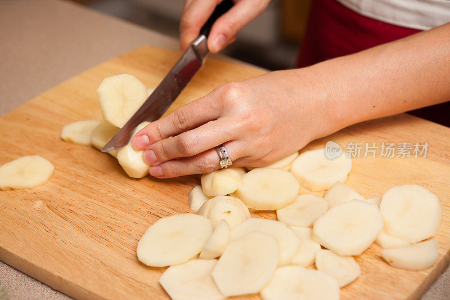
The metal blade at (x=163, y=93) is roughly 0.021 m across.
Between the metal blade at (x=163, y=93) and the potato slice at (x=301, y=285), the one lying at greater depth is the metal blade.
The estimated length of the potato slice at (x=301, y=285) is 0.055 m.
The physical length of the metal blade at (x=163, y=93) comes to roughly 0.146 m.
